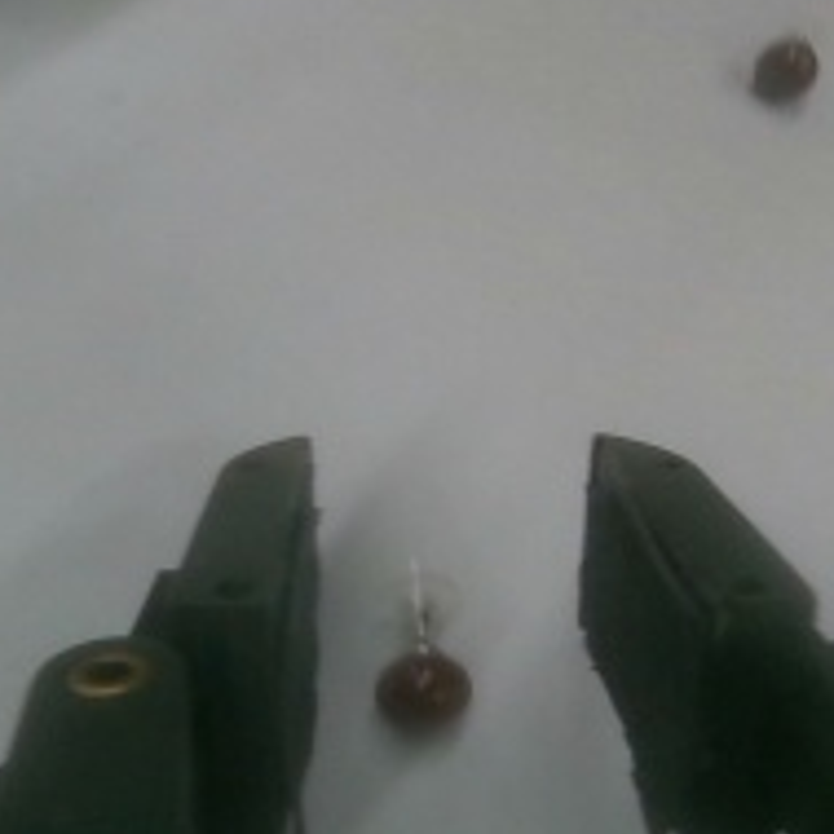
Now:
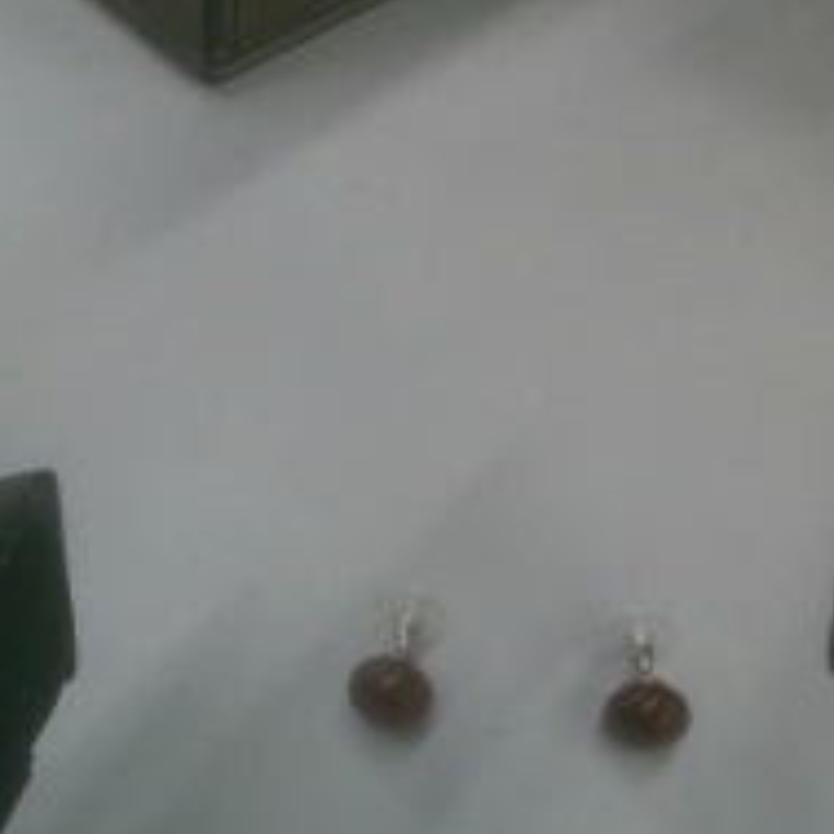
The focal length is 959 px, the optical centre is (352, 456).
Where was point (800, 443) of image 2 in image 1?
[618, 362]
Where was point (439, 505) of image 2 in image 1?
[191, 463]
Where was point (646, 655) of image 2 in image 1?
[424, 621]
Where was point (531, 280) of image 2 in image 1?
[314, 195]
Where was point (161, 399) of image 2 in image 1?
out of view
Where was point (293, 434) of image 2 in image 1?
[19, 392]
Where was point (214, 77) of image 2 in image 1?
out of view
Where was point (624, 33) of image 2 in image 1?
out of view
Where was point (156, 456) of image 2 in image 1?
out of view
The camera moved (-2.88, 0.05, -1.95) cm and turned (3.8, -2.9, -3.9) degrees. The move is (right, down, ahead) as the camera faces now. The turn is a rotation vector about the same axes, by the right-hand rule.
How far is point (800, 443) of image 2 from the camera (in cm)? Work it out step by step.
In image 1: (618, 362)
Lens distortion: small
With the camera's turn undone = (618, 362) rotated by (-3.8, 2.9, 3.9) degrees = (674, 445)
Disparity in x = 674 - 800 = -126 px
Pixels from centre = 674 - 352 = 322 px
Depth = (focal length * move right - pixels from centre * move ahead) / disparity = (959 * (-2.88) - 322 * (-1.95)) / (-126) = (-2761.92 - (-627.9)) / (-126) = -2134.02 / (-126) = 16.9 cm
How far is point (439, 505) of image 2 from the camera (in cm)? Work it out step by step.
In image 1: (191, 463)
Lens distortion: small
With the camera's turn undone = (191, 463) rotated by (-3.8, 2.9, 3.9) degrees = (238, 517)
Disparity in x = 238 - 439 = -201 px
Pixels from centre = 238 - 352 = -114 px
Depth = (focal length * move right - pixels from centre * move ahead) / disparity = (959 * (-2.88) - (-114) * (-1.95)) / (-201) = (-2761.92 - 222.3) / (-201) = -2984.22 / (-201) = 14.8 cm
